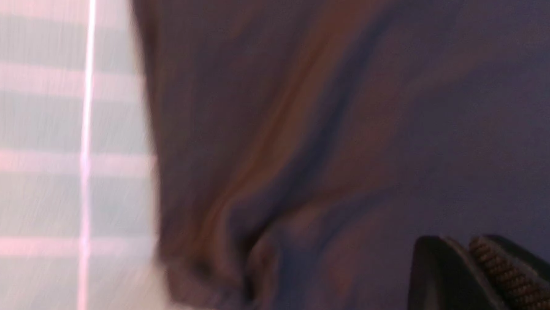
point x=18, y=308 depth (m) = 0.241
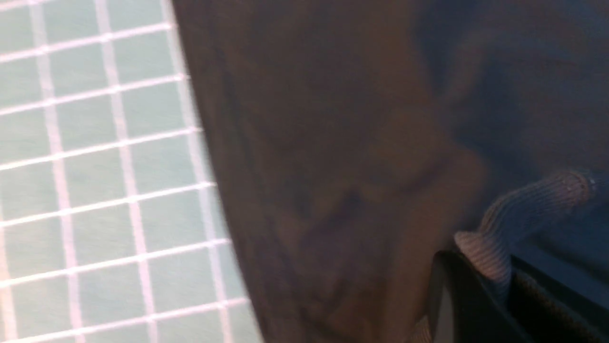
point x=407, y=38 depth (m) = 0.290
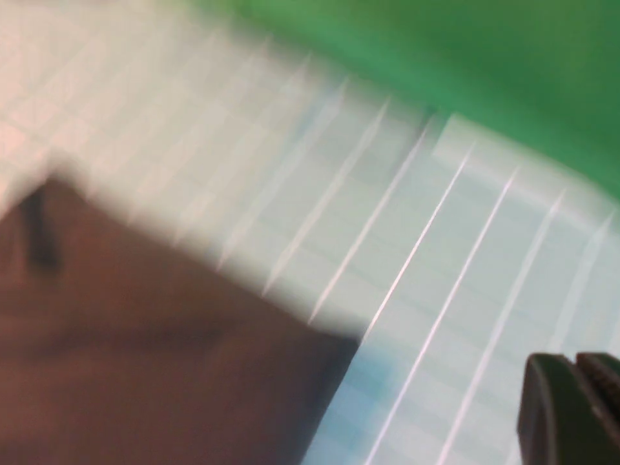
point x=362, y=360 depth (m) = 0.492
